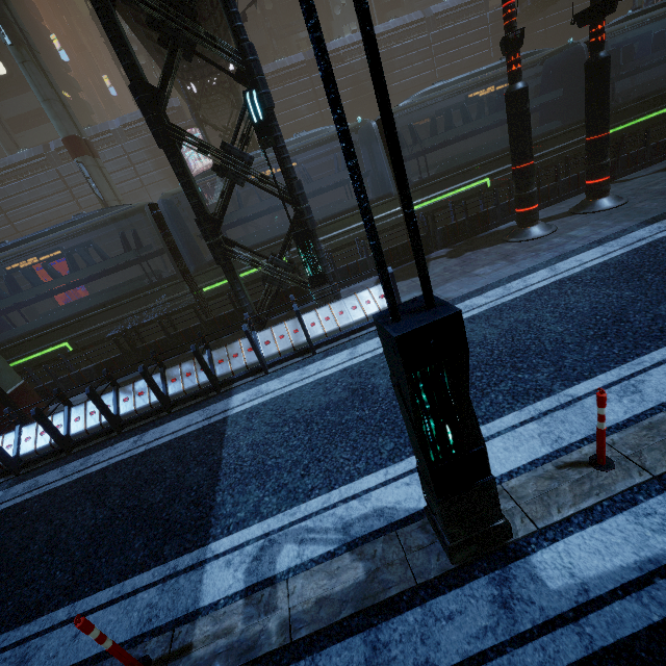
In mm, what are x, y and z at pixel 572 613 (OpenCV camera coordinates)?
(1860, 2175, 2582)

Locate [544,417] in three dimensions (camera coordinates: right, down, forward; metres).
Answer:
(2.69, 1.08, 4.23)

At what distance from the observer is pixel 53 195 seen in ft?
98.7

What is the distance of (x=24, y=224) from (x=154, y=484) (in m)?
37.2

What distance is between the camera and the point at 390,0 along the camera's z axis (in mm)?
41188

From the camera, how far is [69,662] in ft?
11.7

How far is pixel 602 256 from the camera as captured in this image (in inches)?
294

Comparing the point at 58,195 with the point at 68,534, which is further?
the point at 58,195

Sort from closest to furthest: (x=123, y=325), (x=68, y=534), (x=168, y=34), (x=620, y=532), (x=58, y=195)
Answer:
1. (x=620, y=532)
2. (x=68, y=534)
3. (x=168, y=34)
4. (x=123, y=325)
5. (x=58, y=195)

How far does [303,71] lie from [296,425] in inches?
1410

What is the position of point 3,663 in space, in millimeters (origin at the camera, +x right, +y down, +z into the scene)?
(-3713, 3725, 3754)

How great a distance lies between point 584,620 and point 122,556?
17.2ft

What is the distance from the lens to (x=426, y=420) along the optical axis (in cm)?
287

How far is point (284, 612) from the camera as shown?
3.24 m

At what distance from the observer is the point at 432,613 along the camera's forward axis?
2.89 metres

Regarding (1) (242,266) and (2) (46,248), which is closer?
(1) (242,266)

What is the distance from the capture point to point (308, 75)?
31.1 meters

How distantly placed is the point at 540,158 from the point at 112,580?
17.0 meters

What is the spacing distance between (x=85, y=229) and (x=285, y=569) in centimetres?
3812

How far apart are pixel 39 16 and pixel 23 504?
68.8 meters

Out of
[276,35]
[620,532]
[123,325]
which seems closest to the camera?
[620,532]

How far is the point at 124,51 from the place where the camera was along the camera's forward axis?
725cm
